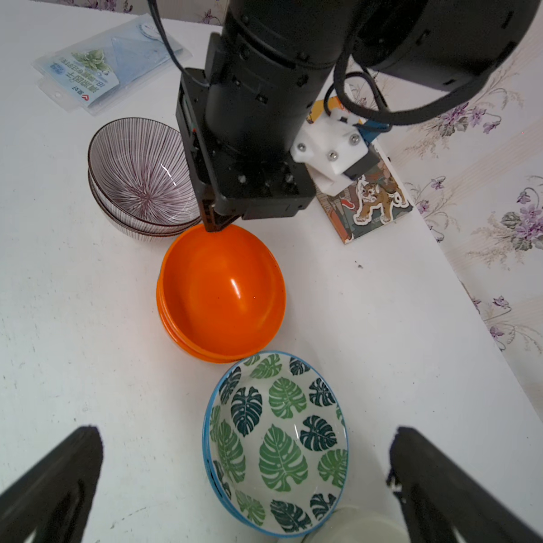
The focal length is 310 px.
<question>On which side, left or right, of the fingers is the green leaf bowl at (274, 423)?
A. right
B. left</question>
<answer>A</answer>
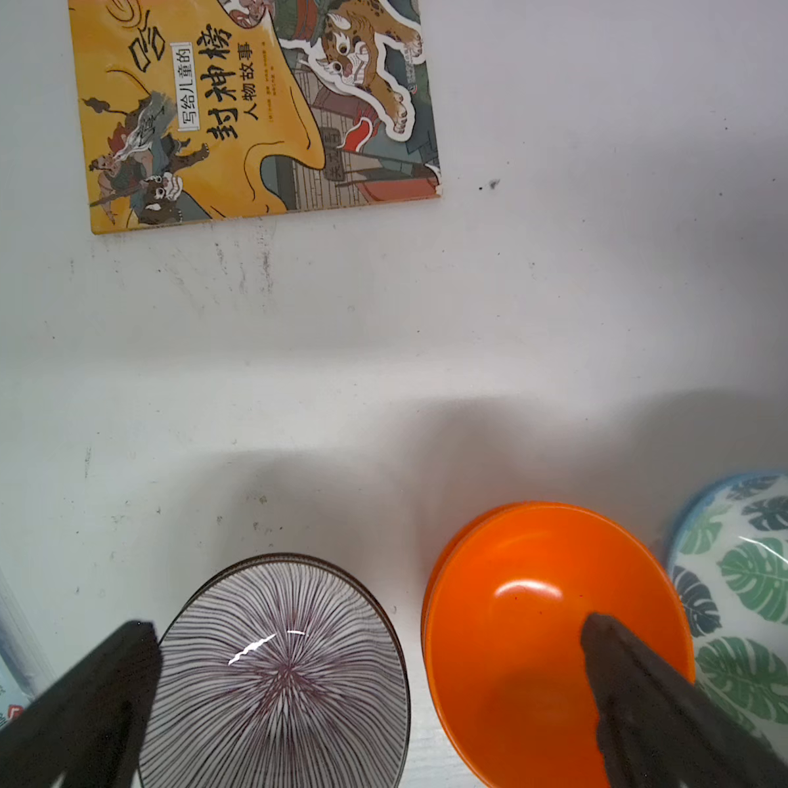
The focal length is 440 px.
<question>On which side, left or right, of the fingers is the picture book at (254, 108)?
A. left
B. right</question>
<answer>A</answer>
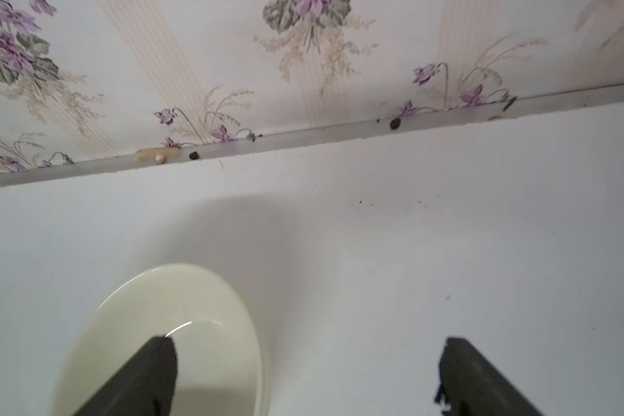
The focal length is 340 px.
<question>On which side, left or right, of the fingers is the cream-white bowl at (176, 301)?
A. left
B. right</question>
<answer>A</answer>
